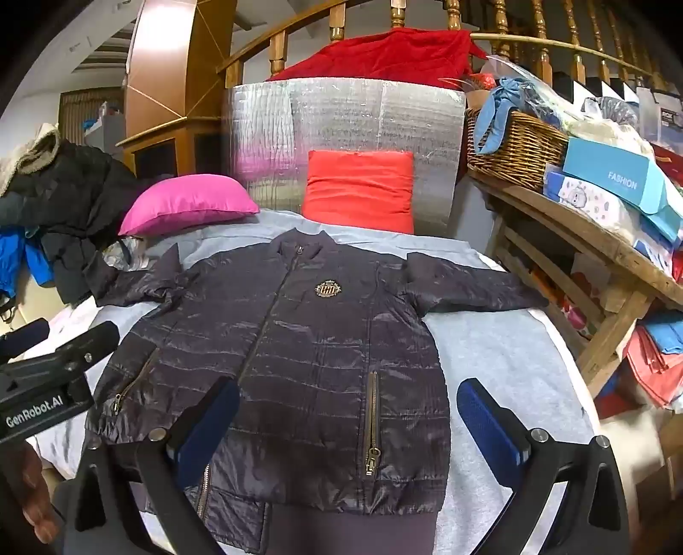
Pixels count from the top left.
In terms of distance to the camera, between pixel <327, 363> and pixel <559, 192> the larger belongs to pixel <559, 192>.
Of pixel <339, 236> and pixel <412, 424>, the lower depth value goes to pixel <412, 424>.
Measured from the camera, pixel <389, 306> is 0.422 m away.
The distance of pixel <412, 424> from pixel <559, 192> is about 0.594 m.
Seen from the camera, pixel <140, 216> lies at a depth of 0.472 m.
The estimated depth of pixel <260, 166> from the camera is 0.956 m.
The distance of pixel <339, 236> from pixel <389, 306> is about 0.322 m.
